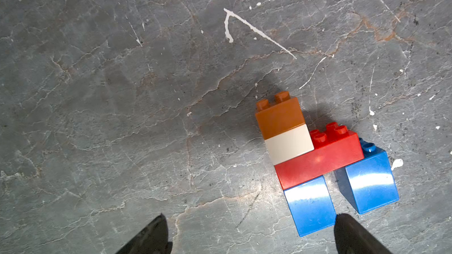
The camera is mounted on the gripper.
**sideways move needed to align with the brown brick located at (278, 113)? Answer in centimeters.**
1.7 centimeters right

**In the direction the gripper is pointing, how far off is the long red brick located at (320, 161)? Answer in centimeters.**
4.8 centimeters

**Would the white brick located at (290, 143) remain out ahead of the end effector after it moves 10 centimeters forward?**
no

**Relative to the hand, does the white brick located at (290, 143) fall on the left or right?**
right

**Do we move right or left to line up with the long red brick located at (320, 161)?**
right

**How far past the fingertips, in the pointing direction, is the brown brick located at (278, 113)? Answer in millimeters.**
58 millimeters

